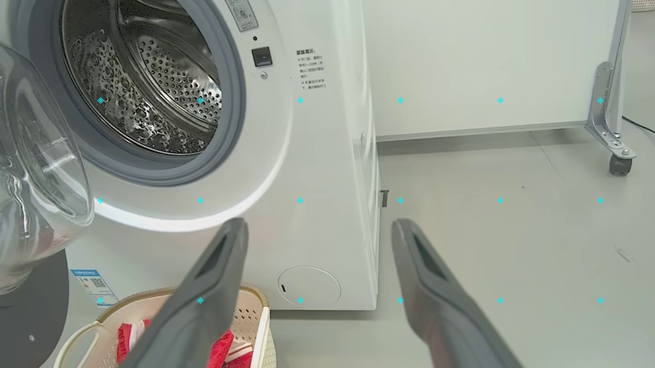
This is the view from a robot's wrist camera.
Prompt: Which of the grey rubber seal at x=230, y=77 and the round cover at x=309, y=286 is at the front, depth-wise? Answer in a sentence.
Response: The grey rubber seal at x=230, y=77 and the round cover at x=309, y=286 differ in depth, and the closer of them is the grey rubber seal.

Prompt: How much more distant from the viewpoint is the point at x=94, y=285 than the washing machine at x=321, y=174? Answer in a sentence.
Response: Subtracting the depth of the washing machine at x=321, y=174 from that of the point at x=94, y=285 gives 19.3 centimetres.

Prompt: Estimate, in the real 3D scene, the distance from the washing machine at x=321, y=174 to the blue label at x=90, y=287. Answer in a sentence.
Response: Going straight from the washing machine at x=321, y=174 to the blue label at x=90, y=287 covers 52.4 centimetres.

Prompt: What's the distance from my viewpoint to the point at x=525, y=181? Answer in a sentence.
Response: The point at x=525, y=181 appears at a camera distance of 85.4 centimetres.

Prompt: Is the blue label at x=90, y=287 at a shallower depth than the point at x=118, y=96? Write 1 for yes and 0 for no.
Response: 0

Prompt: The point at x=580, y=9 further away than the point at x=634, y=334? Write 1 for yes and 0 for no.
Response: 1

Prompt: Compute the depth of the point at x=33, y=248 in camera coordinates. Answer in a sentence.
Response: The camera is separated from the point at x=33, y=248 by 25.6 centimetres.

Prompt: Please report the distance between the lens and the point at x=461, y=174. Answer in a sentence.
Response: The point at x=461, y=174 appears at a camera distance of 92.7 centimetres.

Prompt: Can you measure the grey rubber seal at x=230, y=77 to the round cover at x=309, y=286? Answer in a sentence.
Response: Between the grey rubber seal at x=230, y=77 and the round cover at x=309, y=286, the distance is 32.7 centimetres.

